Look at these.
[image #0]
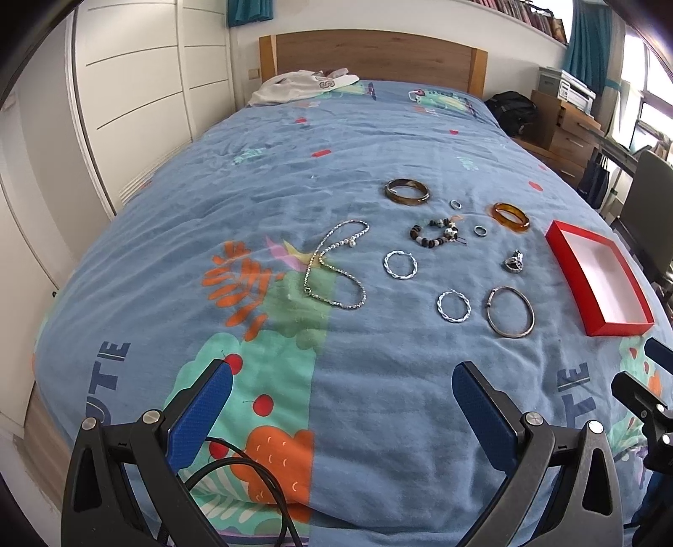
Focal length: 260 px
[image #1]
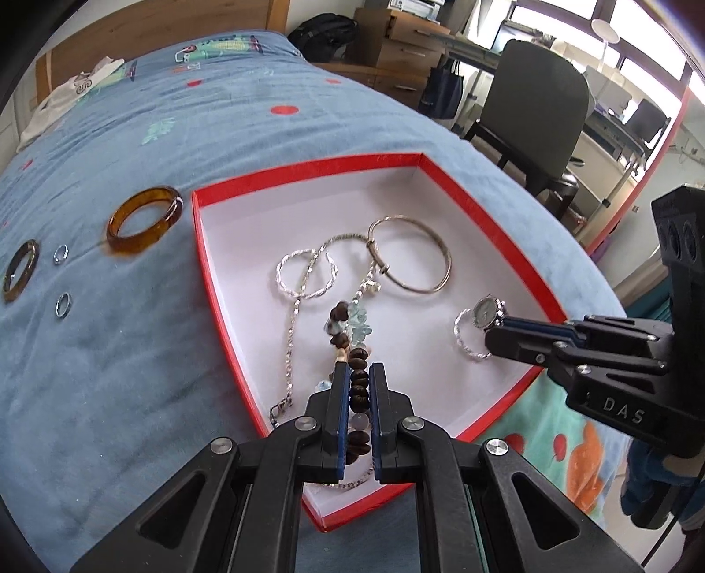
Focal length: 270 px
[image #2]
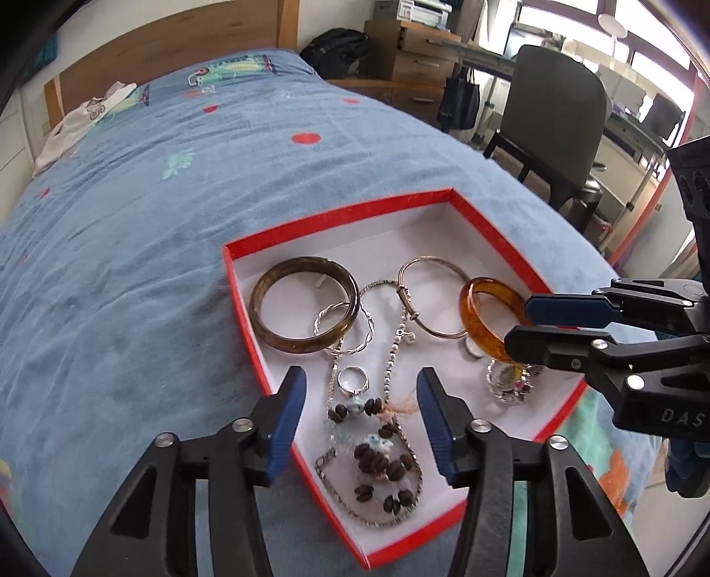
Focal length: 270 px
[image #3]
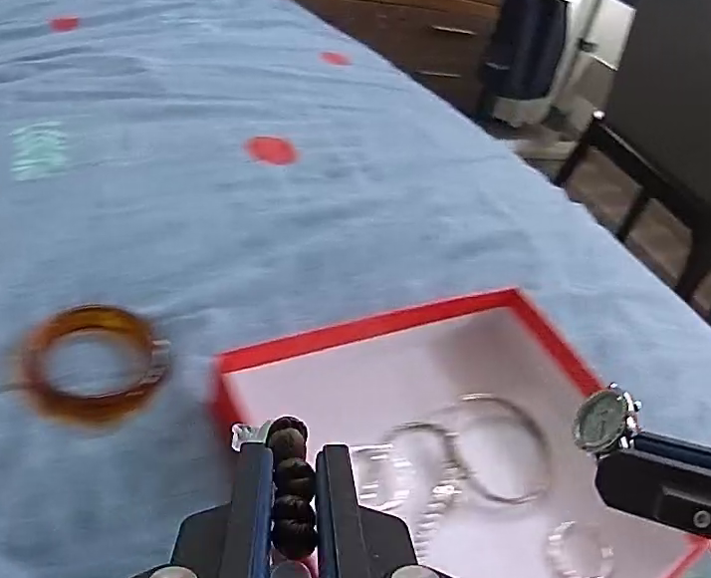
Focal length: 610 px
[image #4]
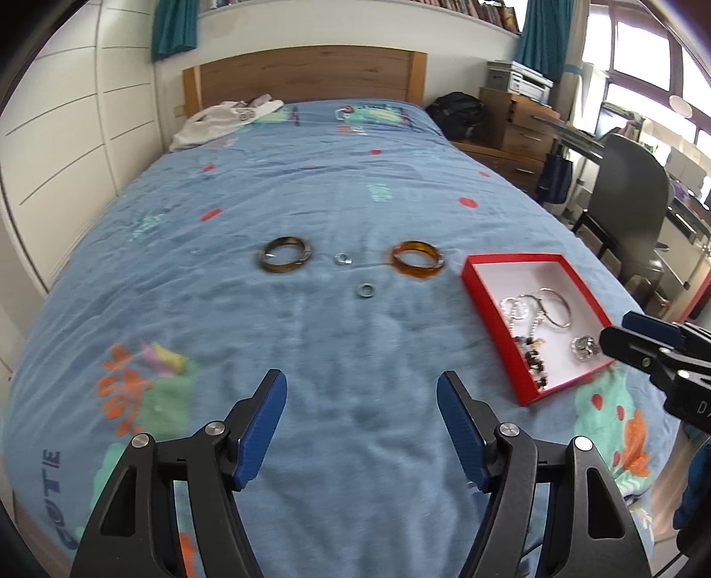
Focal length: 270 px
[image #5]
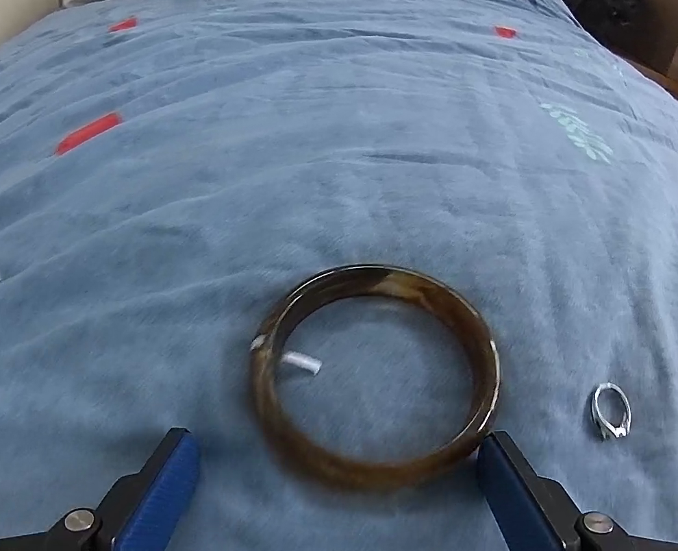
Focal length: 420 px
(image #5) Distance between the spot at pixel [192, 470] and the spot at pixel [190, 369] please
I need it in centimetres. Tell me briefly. ~3.3 centimeters
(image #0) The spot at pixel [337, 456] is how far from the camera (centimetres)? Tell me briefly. It's about 17.5 centimeters away.
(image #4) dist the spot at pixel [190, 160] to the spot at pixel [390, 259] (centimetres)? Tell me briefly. They're about 92.7 centimeters apart.
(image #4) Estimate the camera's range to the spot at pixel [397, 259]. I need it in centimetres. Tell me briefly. Approximately 37.6 centimeters.
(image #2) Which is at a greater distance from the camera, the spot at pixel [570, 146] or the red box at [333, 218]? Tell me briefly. Looks like the spot at pixel [570, 146].
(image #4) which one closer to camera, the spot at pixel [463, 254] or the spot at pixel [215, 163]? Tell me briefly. The spot at pixel [463, 254] is nearer.
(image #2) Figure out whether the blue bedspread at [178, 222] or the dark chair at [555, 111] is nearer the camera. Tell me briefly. Should be the blue bedspread.
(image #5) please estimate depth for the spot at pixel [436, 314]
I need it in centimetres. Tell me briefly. That's 13.8 centimeters.
